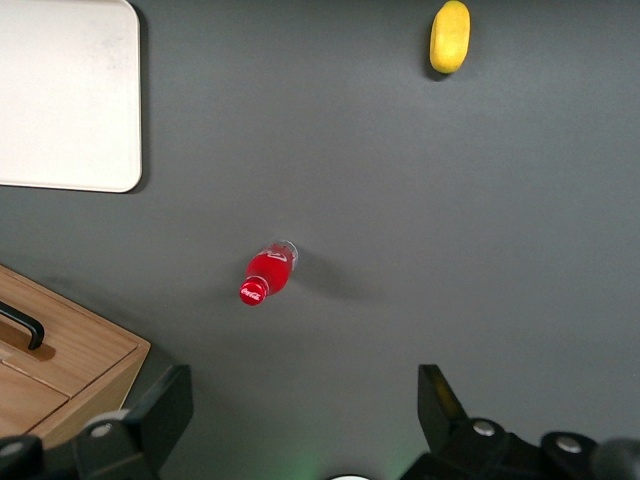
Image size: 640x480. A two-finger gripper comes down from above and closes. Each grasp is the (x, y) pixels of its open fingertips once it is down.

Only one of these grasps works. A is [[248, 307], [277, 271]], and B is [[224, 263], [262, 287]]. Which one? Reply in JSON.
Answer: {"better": "A", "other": "finger_hits_object"}

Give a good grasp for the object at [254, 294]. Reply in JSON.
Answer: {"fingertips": [[239, 273], [276, 298]]}

